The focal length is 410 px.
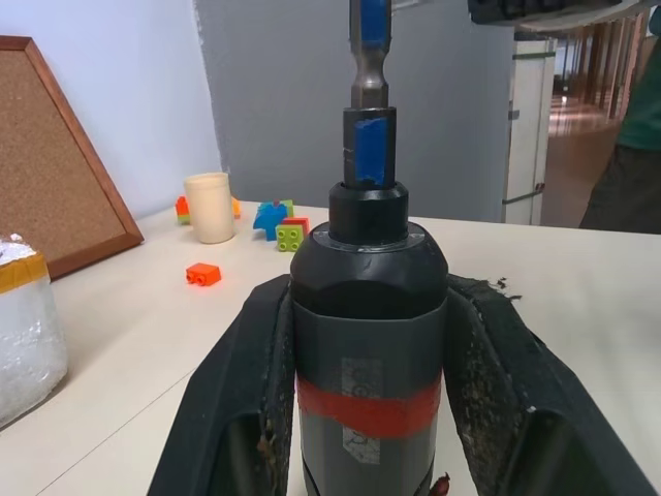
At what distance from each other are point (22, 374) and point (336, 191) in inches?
11.03

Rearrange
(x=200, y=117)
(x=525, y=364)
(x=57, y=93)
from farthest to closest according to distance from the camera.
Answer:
(x=200, y=117) → (x=57, y=93) → (x=525, y=364)

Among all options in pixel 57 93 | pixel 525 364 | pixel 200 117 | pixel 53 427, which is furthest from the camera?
pixel 200 117

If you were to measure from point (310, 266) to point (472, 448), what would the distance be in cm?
4.5

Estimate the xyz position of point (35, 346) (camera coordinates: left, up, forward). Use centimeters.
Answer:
(19.2, -6.3, 26.2)

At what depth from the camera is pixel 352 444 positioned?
0.086m

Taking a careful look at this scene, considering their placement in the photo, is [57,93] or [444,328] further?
[57,93]

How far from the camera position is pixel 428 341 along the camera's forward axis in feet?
0.261

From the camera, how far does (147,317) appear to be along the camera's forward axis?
37.8 centimetres

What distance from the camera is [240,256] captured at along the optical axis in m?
0.510

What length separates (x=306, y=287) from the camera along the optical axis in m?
0.080

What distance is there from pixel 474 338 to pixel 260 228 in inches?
21.52

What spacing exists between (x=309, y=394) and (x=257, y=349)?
0.085 ft

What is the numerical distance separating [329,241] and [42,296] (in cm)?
26.2

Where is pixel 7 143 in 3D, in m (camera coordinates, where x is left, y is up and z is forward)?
(0.387, 0.128, 0.481)

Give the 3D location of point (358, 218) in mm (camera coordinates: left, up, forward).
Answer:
(-5, 6, 79)

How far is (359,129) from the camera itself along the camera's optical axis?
76mm

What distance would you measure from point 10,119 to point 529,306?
613 millimetres

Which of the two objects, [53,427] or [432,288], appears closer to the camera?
[432,288]

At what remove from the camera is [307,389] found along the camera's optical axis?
8.8 centimetres

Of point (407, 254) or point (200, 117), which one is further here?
point (200, 117)

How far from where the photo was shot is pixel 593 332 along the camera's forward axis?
0.971 feet

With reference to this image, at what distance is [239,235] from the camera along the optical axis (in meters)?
0.586
